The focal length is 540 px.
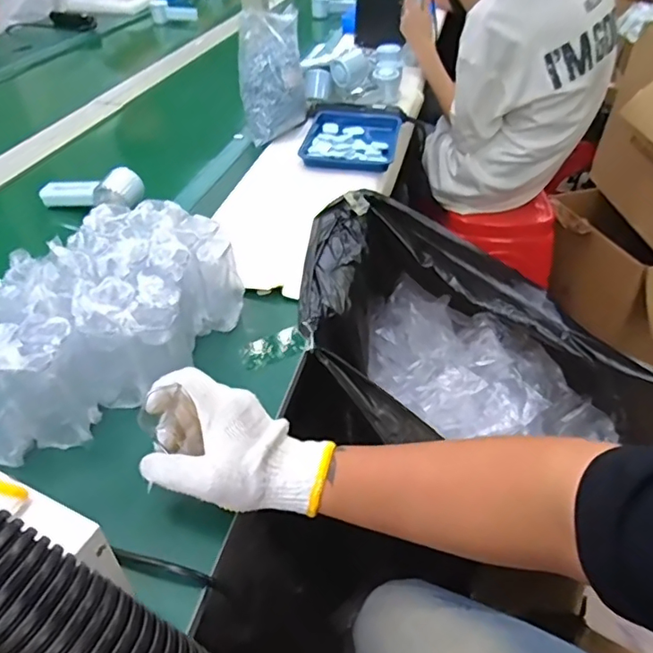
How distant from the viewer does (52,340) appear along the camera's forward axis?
0.456 meters

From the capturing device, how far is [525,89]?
3.665 feet

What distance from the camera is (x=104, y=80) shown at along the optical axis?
2.103 metres

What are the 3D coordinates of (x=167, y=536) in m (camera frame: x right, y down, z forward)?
(-0.128, 0.169, 0.433)

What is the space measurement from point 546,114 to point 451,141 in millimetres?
216

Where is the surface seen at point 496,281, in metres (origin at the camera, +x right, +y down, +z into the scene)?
(0.254, -0.067, 0.801)

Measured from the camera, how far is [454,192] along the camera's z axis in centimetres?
129.9

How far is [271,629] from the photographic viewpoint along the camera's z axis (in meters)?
1.015

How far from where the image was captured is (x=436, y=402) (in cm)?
72.2

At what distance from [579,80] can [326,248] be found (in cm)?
73.4

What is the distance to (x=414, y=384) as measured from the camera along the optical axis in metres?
0.775

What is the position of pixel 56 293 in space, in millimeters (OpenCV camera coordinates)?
(-249, -30, 495)

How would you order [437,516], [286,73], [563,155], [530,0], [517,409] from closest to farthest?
[437,516] < [517,409] < [286,73] < [530,0] < [563,155]

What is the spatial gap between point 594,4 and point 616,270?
0.628 meters

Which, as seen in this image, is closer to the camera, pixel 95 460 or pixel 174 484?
pixel 174 484

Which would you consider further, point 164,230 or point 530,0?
point 530,0

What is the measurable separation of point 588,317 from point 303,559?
1087 mm

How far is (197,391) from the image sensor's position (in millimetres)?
433

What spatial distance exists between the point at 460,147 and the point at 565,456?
3.367 feet

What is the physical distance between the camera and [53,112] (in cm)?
200.4

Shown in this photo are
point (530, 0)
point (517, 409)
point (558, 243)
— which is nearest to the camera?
point (517, 409)

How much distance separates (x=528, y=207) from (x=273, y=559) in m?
0.985

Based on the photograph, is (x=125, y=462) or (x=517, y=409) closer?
(x=125, y=462)
